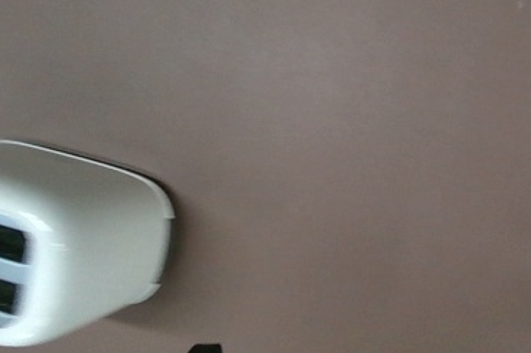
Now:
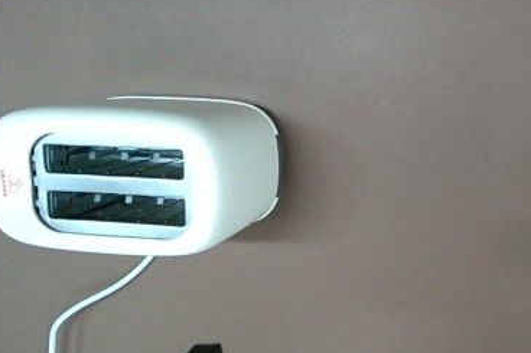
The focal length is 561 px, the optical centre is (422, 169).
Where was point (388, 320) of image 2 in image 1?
out of view
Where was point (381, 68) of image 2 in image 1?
[295, 171]
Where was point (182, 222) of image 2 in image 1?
[13, 310]
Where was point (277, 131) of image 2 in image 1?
[173, 215]
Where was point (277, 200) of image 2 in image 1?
[158, 287]
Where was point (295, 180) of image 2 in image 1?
[180, 268]
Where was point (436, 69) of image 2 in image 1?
[352, 186]
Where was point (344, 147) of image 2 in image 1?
[239, 245]
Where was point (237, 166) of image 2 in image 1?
[96, 257]
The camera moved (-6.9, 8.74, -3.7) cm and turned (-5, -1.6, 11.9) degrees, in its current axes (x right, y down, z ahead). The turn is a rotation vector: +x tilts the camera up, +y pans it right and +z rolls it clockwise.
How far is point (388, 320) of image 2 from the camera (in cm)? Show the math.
Match in image 1: out of view, so can't triangulate
Depth by eye ≈ 64.7 cm
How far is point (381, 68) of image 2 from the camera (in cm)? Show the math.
Match in image 1: (295, 171)
Lens distortion: small
Without the rotation = (295, 171) rotated by (5, 1.6, -11.9) degrees = (309, 147)
Shift in y = 147 - 68 = 79 px
Pixels from centre = 147 - 169 = -22 px
Depth = (focal length · move down - pixels from centre · move ahead) / shift = (561 · 8.74 - (-22) · (-3.7)) / 79 = (4903.14 - 81.4) / 79 = 4821.74 / 79 = 61.0 cm
